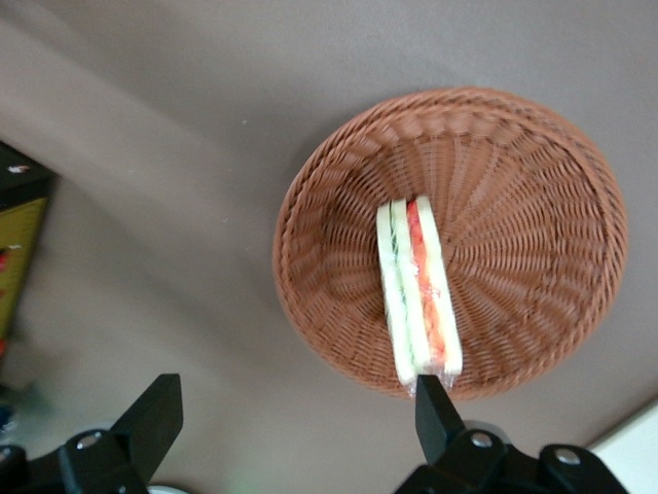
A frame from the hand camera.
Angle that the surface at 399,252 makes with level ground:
46 deg
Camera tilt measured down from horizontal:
67 deg
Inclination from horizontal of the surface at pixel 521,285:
1 deg
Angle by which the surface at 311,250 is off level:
55 deg
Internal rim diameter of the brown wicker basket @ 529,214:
27.3 cm
